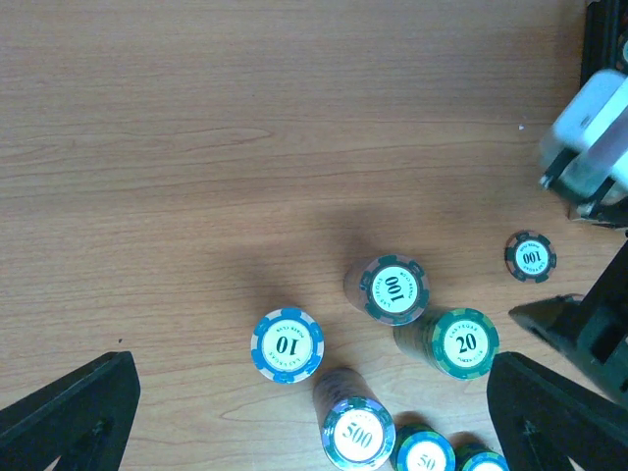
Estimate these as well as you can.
[request] Estimate how far the chip located at x=287, y=340 sits to the left or right of the gripper tips.
[reply] It comes to 0.6 inches left.
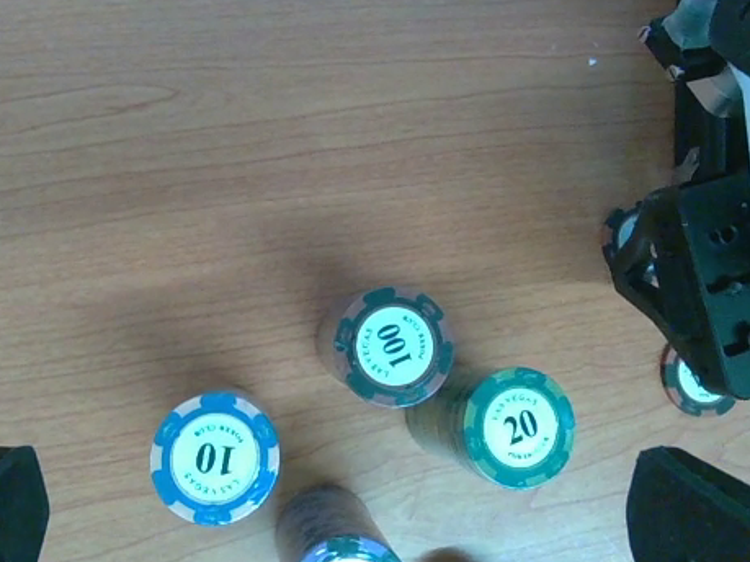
[request] Estimate how far the chip located at x=216, y=445 sits to the left or right of the gripper tips.
[reply] It comes to 1.5 inches left.
